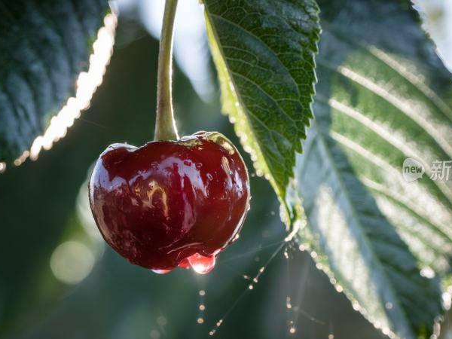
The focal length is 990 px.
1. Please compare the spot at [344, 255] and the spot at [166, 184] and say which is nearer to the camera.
the spot at [166, 184]
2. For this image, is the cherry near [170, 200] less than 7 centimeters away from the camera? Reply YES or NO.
NO
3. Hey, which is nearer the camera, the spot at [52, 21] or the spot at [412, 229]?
the spot at [52, 21]
